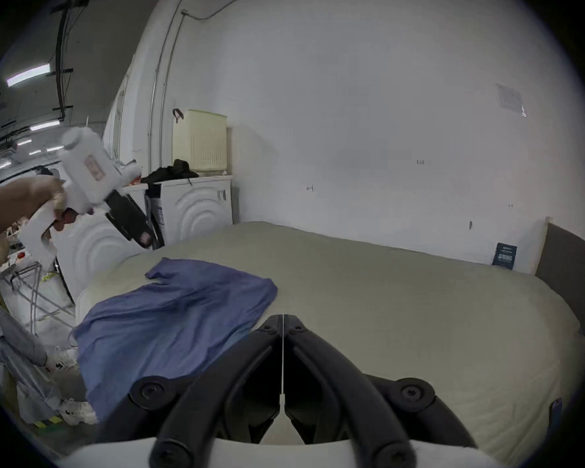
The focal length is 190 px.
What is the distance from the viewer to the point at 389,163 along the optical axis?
0.871 m

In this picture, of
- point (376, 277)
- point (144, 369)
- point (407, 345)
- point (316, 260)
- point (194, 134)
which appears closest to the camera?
point (144, 369)

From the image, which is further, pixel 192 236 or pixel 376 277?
pixel 192 236

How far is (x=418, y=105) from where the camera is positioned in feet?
2.260

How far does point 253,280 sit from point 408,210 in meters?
0.856

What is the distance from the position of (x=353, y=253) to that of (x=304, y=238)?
295mm

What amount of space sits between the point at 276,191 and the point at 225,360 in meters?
1.268

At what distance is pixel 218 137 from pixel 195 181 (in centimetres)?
44.3

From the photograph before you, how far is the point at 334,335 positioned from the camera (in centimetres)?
36.5

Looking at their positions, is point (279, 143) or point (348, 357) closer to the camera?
point (348, 357)

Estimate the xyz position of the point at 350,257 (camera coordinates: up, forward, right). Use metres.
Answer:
(-0.102, 0.790, 0.253)

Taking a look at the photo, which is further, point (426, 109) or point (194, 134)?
point (194, 134)

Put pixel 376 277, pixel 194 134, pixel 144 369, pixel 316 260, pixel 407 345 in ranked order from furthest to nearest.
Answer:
pixel 194 134
pixel 316 260
pixel 376 277
pixel 407 345
pixel 144 369

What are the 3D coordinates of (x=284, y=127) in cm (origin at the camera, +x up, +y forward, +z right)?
(70.8, 111.3, -4.6)

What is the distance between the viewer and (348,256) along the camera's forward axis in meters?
0.798

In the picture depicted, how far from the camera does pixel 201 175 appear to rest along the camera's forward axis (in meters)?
1.174

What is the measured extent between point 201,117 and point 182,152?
11.16 inches

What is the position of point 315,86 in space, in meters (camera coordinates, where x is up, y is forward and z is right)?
(0.917, 0.931, 0.150)

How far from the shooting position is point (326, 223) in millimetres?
1150

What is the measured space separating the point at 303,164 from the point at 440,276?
3.160 feet

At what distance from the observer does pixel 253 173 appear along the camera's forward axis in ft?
4.387

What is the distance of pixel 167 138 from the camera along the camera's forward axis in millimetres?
1459

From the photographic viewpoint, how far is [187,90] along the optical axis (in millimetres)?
1459
